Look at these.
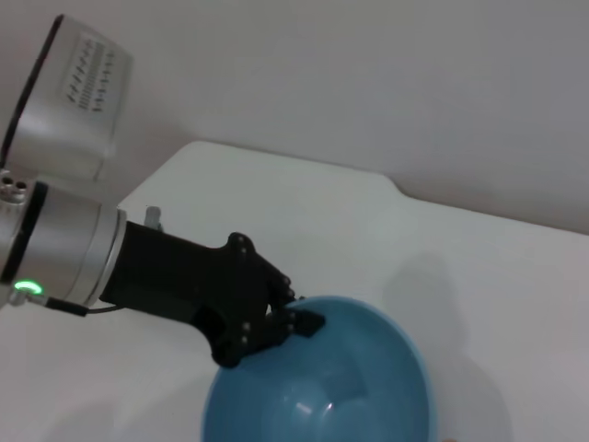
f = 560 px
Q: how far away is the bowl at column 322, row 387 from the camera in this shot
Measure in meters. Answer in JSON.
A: {"value_m": 0.419}
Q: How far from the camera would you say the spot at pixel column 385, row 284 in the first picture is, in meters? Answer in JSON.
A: {"value_m": 0.490}
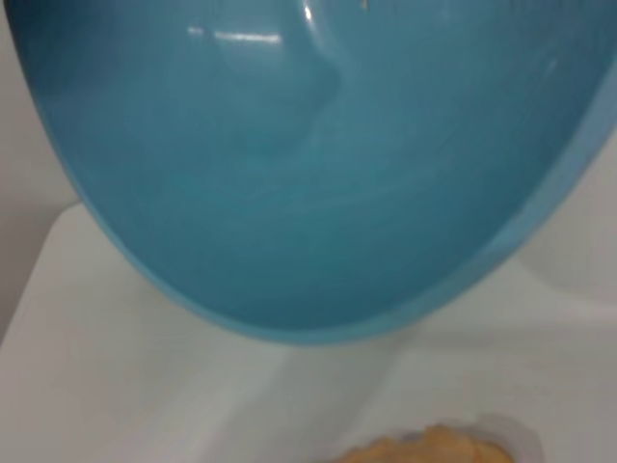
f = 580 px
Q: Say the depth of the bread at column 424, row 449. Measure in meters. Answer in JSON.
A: {"value_m": 0.243}
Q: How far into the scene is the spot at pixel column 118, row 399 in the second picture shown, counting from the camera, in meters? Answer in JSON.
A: {"value_m": 0.421}
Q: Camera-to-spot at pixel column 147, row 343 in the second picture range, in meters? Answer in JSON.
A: {"value_m": 0.429}
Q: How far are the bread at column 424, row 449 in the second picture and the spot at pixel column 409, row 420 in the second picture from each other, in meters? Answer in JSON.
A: {"value_m": 0.017}
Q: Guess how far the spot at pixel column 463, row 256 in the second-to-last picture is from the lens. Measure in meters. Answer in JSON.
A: {"value_m": 0.478}
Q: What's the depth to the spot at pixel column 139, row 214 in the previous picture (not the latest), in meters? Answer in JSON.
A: {"value_m": 0.774}
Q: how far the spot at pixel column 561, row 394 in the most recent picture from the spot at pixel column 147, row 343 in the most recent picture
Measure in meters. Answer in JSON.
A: {"value_m": 0.300}
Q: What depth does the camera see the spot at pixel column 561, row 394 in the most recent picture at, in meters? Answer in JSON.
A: {"value_m": 0.220}
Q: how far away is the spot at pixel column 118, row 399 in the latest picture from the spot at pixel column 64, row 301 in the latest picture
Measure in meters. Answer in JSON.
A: {"value_m": 0.180}
